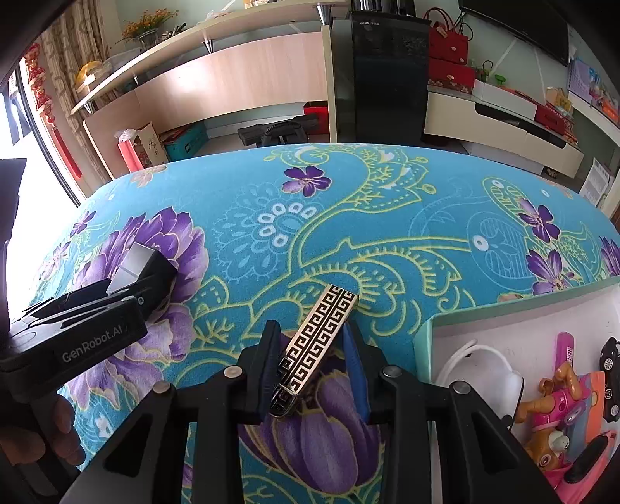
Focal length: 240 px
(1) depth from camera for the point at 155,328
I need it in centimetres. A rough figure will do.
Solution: About 14cm
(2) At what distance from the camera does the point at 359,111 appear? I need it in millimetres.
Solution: About 887mm
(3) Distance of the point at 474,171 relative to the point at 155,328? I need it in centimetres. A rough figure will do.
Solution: About 33cm
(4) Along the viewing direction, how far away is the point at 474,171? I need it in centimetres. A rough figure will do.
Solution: About 20cm
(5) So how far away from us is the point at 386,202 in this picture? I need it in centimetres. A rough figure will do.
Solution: About 18cm
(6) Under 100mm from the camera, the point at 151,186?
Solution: No
